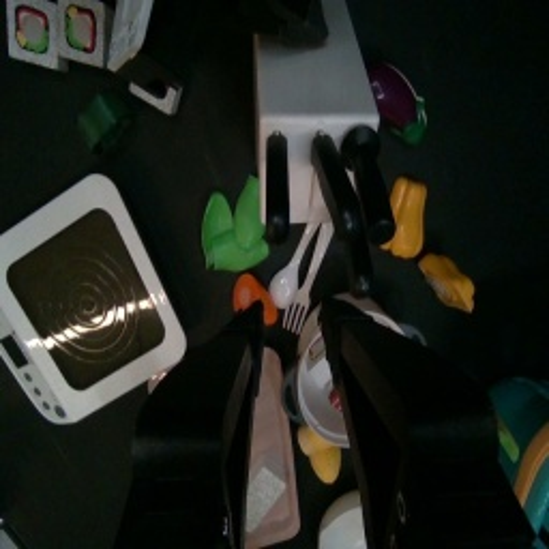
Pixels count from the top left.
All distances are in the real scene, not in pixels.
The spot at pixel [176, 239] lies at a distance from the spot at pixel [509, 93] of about fourteen inches.
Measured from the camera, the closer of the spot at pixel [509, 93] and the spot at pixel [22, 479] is the spot at pixel [509, 93].
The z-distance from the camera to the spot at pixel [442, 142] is thirteen inches.
